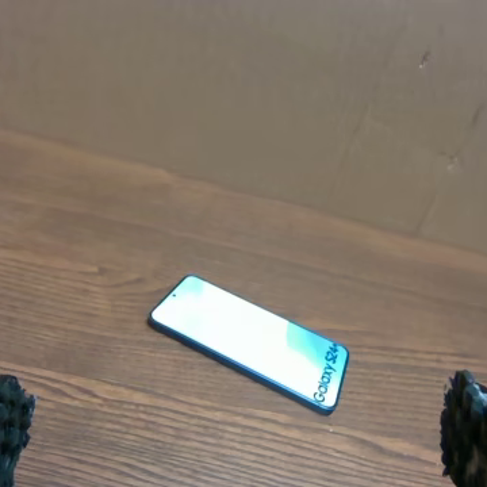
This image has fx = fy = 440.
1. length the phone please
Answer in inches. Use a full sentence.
The overall length of the phone works out to 6.2 in.
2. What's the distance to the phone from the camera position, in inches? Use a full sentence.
Looking through the camera, the phone is about 13.6 in away.
